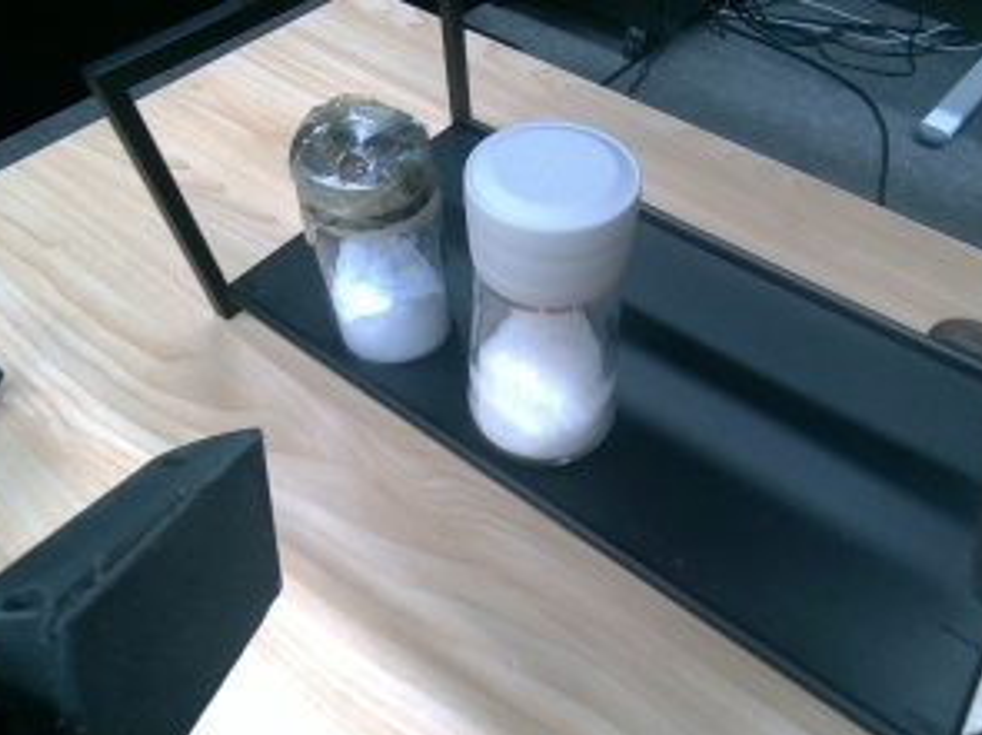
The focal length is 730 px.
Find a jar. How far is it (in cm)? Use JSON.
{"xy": [550, 171], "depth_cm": 23.3}
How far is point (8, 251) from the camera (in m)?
0.417
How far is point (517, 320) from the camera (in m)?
0.258
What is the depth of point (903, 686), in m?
0.274
